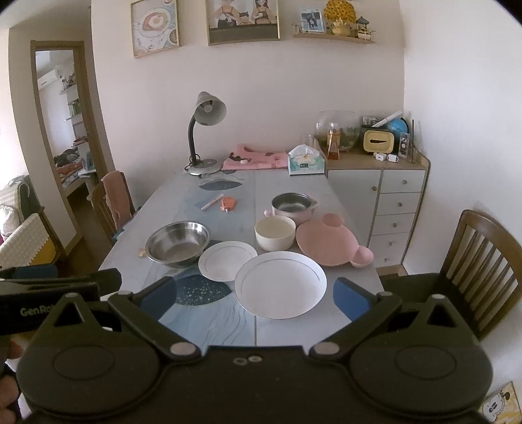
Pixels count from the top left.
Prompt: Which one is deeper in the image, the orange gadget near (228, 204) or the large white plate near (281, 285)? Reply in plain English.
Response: Comparing the orange gadget near (228, 204) and the large white plate near (281, 285), the more distant object is the orange gadget.

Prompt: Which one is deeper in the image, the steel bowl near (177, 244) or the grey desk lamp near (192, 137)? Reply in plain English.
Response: Comparing the steel bowl near (177, 244) and the grey desk lamp near (192, 137), the more distant object is the grey desk lamp.

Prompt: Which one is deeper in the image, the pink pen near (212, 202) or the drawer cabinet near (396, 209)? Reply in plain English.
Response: Comparing the pink pen near (212, 202) and the drawer cabinet near (396, 209), the more distant object is the drawer cabinet.

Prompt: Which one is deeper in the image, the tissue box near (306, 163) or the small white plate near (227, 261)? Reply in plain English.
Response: Comparing the tissue box near (306, 163) and the small white plate near (227, 261), the more distant object is the tissue box.

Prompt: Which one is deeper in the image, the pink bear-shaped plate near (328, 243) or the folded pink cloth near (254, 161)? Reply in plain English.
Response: Comparing the pink bear-shaped plate near (328, 243) and the folded pink cloth near (254, 161), the more distant object is the folded pink cloth.

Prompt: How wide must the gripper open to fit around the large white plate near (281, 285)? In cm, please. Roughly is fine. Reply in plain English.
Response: The large white plate near (281, 285) measures 21 cm across.

